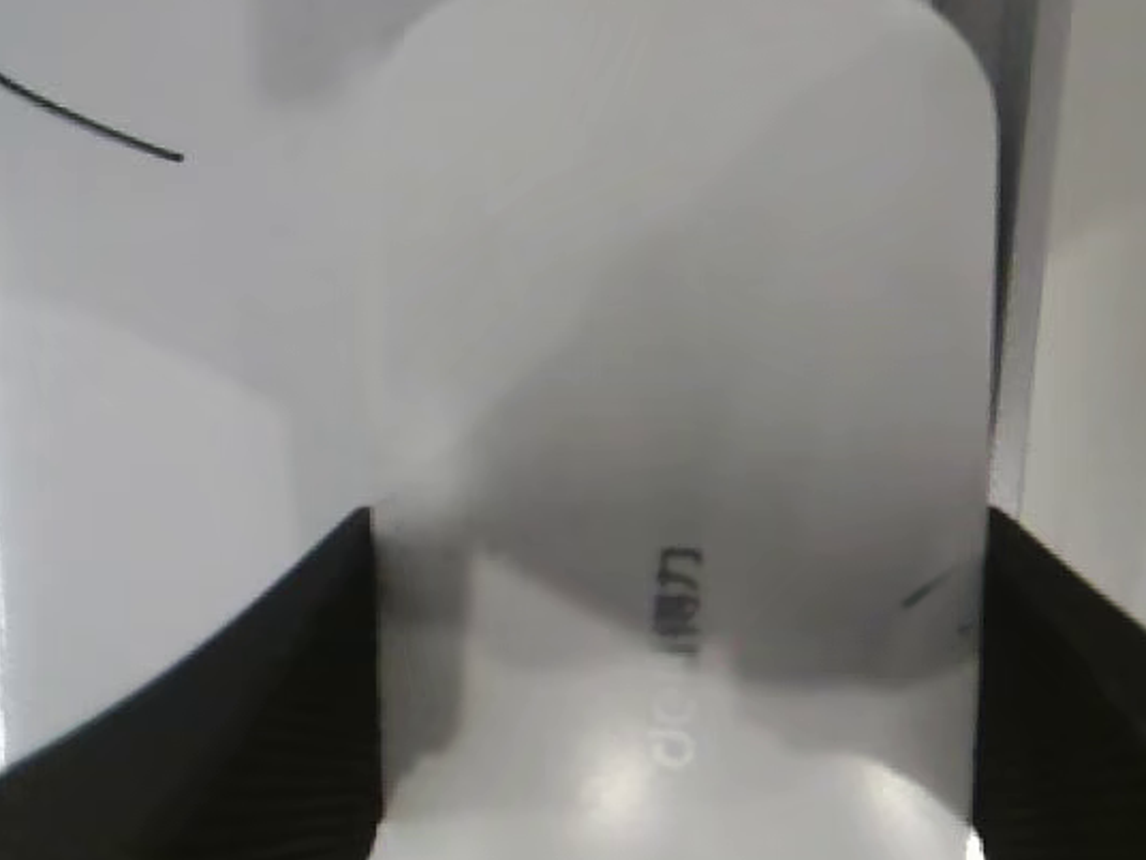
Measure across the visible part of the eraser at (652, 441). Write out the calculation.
Actual span ≈ 6.0 cm
Endpoints: (385, 441), (985, 442)
Apparent span = √((985 - 385)² + (442 - 441)²) = 600 px
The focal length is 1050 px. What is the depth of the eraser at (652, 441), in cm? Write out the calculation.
Distance = focal length × actual span / apparent span = 1050 × 6.0 / 600 = 10.5 cm
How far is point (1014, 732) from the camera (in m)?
0.095
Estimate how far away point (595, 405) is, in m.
0.104
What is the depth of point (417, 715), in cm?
10.8
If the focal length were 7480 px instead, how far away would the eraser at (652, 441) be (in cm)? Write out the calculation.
Distance = focal length × actual span / apparent span = 7480 × 6.0 / 600 = 74.8 cm
